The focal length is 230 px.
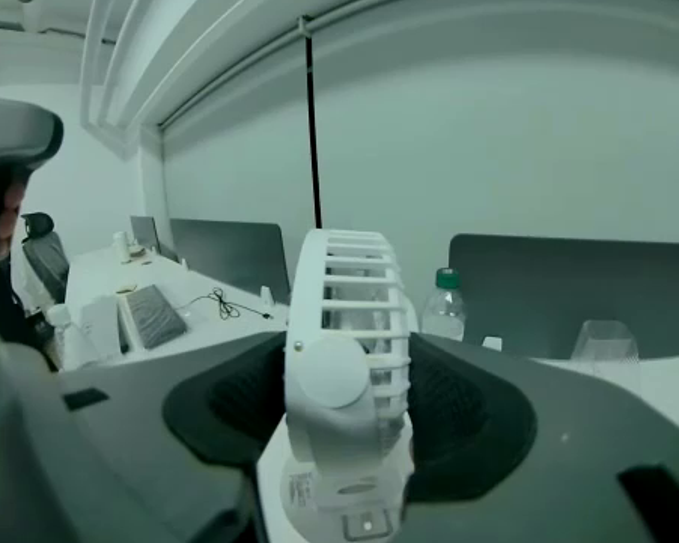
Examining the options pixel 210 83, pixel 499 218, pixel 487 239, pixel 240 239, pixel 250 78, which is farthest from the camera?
pixel 210 83

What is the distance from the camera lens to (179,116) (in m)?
1.218

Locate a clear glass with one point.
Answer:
(607, 339)

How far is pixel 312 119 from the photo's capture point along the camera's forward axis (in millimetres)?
710

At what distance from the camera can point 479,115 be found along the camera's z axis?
43.4 centimetres

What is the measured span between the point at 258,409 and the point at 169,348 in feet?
1.913

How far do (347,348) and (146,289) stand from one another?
3.275 ft

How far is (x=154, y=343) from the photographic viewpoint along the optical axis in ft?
1.600

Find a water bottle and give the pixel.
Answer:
(443, 304)

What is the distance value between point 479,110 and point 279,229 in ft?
2.016

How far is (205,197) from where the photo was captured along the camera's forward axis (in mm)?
1264

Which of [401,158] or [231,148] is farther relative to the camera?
[231,148]

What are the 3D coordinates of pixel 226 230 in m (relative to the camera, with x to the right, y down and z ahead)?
(-0.364, -0.120, 0.685)

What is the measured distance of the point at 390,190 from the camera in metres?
0.648

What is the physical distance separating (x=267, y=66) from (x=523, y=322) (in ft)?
4.062

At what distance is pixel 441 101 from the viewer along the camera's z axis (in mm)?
469

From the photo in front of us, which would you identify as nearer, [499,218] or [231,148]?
[499,218]

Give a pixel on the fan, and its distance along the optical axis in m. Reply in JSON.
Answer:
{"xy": [348, 373], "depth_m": 0.074}

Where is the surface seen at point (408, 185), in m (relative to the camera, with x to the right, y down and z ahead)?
(0.204, -0.248, 0.612)

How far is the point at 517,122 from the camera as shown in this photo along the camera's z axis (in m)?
0.392
